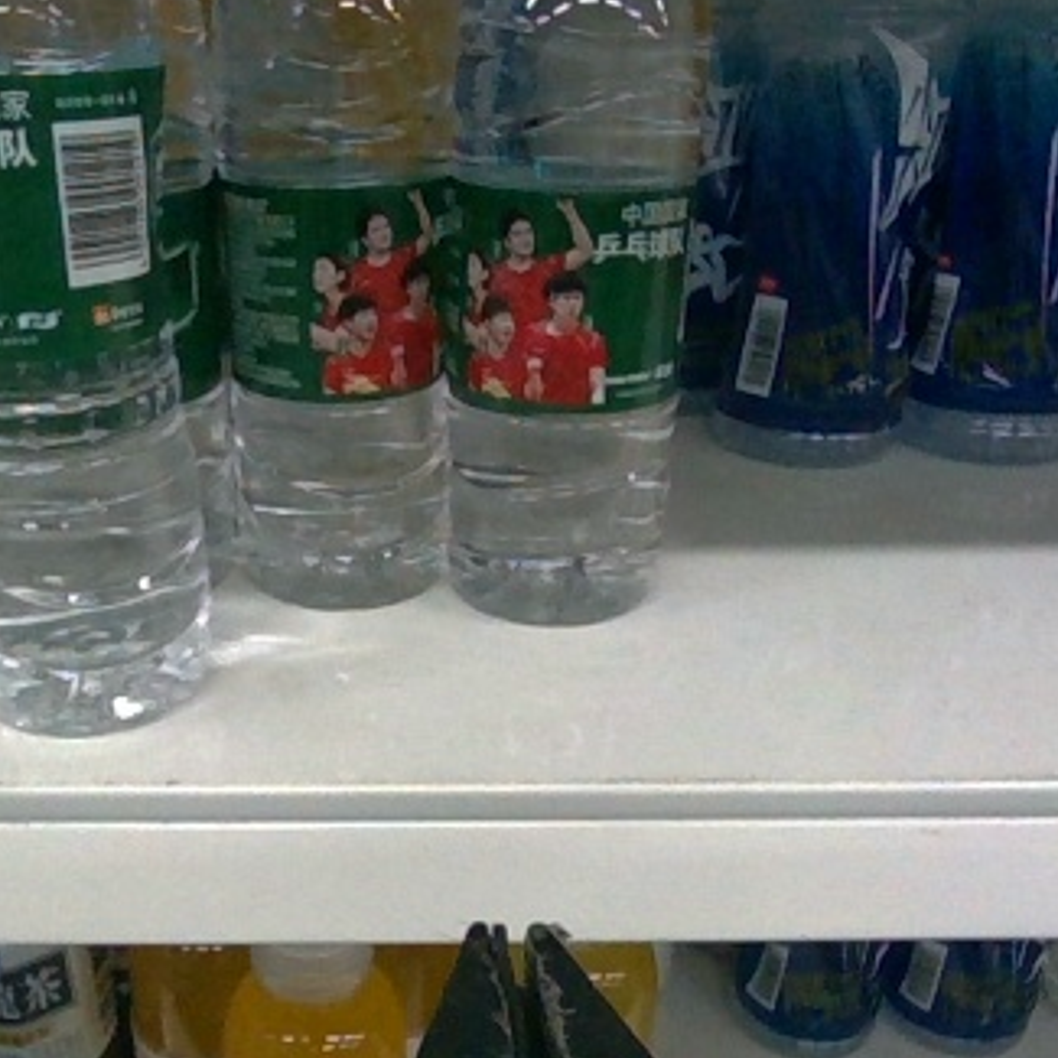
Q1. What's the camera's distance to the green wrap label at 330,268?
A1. Roughly 324 millimetres.

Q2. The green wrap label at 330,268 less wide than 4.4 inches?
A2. Yes.

